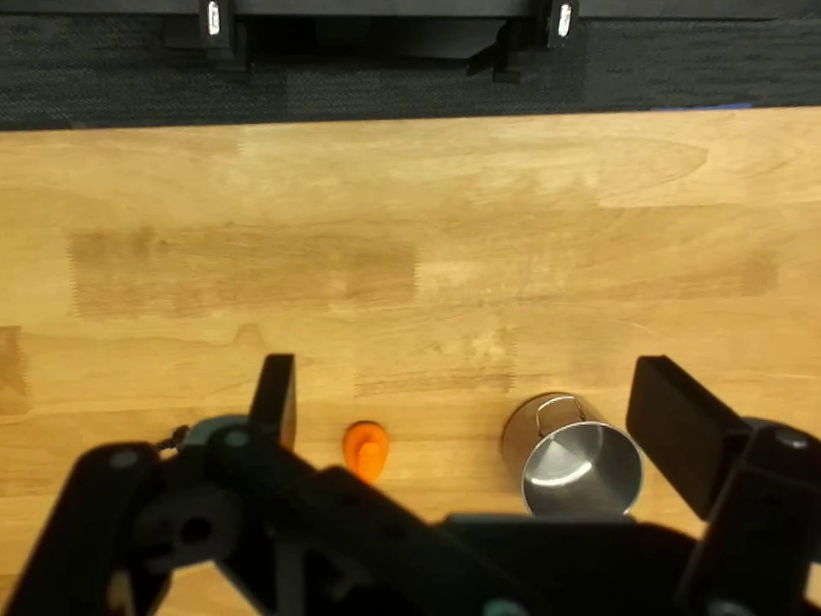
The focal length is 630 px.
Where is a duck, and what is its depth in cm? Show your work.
Location: (365, 450)
Endpoints: (342, 442), (388, 457)
Size in the image = √((388 - 342)² + (457 - 442)²) = 48 px
Physical size ≈ 4.0 cm
Distance from the camera = focal length × physical size / size in the image = 630 × 4.0 / 48 = 52.5 cm
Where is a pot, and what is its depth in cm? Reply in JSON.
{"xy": [585, 469], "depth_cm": 54.5}
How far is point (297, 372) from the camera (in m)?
0.519
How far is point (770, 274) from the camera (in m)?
0.513
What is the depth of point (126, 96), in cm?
121.1
